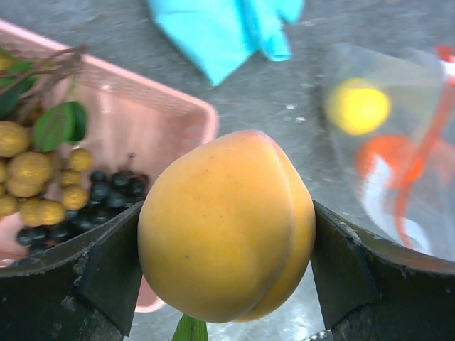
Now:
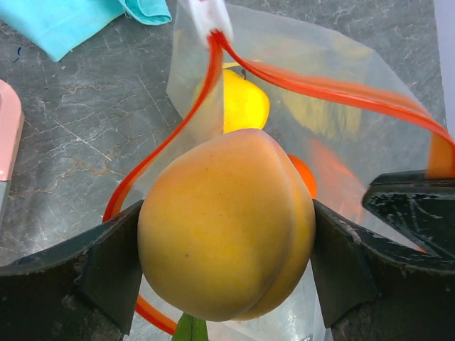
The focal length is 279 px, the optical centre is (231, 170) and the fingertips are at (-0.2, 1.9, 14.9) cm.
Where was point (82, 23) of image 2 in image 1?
[233, 57]
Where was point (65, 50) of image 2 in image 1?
[221, 77]
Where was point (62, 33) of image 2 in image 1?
[219, 64]
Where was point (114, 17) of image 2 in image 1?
[252, 53]
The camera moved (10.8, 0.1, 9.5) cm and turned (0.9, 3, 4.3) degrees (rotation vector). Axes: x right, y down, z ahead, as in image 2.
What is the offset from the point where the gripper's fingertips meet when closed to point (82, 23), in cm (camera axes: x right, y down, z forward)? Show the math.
In image 1: (233, 57)
Lens distortion: small
Corrected for the turn = (233, 57) rotated by (-0.9, -3, -4.3) degrees = (210, 63)
Shift in x = 210 - 82 = 128 px
Pixels from centre = 210 - 231 = -21 px
Depth = (focal length * move right - pixels from centre * move ahead) / shift = (279 * 10.8 - (-21) * 9.5) / 128 = (3013.2 - (-199.5)) / 128 = 3212.7 / 128 = 25.1 cm
Right of the camera ~ -13.7 cm
Down from the camera ~ -13.5 cm
Offset = (right, down, depth) - fingertips = (-13.7, -13.5, 25.1) - (-0.2, 1.9, 14.9) = (-13.5, -15.4, 10.2) cm
Between the fingers? no
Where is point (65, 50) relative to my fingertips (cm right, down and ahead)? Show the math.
In image 1: (221, 77)
Lens distortion: small
Corrected for the turn = (221, 77) rotated by (-0.9, -3, -4.3) degrees = (200, 83)
Shift in x = 200 - 65 = 135 px
Pixels from centre = 200 - 231 = -31 px
Depth = (focal length * move right - pixels from centre * move ahead) / shift = (279 * 10.8 - (-31) * 9.5) / 135 = (3013.2 - (-294.5)) / 135 = 3307.7 / 135 = 24.5 cm
Right of the camera ~ -14.9 cm
Down from the camera ~ -10.7 cm
Offset = (right, down, depth) - fingertips = (-14.9, -10.7, 24.5) - (-0.2, 1.9, 14.9) = (-14.7, -12.6, 9.6) cm
Between the fingers? no
